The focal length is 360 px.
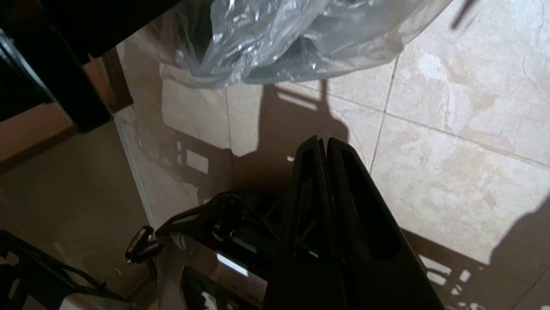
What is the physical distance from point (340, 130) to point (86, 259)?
839 millimetres

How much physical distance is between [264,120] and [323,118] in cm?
12.8

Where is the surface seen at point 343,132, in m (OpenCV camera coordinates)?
(0.115, -0.037, 0.592)

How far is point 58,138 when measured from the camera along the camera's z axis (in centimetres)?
77.7

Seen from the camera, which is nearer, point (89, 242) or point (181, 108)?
point (181, 108)

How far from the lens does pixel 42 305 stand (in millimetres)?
521

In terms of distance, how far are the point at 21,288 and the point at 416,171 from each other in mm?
607

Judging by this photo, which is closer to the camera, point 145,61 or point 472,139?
point 472,139

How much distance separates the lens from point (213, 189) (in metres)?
0.911

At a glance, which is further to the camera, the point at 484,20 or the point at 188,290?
the point at 188,290

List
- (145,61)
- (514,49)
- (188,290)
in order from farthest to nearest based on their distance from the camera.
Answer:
(145,61) → (188,290) → (514,49)

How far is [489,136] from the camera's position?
46.0 centimetres

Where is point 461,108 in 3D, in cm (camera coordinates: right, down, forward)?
(24.9, -6.1, 46.3)

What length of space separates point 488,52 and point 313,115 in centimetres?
27.8

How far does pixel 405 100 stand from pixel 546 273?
0.351m

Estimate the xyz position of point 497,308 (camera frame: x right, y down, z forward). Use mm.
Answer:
(401, 276, 609)

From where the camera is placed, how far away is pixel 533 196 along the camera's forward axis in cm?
46.9

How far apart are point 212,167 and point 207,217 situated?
1.002 ft

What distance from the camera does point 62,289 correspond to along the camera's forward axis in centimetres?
49.9

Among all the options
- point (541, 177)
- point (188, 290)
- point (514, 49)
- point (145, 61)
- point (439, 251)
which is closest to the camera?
point (514, 49)

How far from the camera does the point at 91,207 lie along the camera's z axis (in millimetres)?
991

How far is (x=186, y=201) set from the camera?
3.345ft

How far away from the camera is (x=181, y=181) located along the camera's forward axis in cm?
97.4
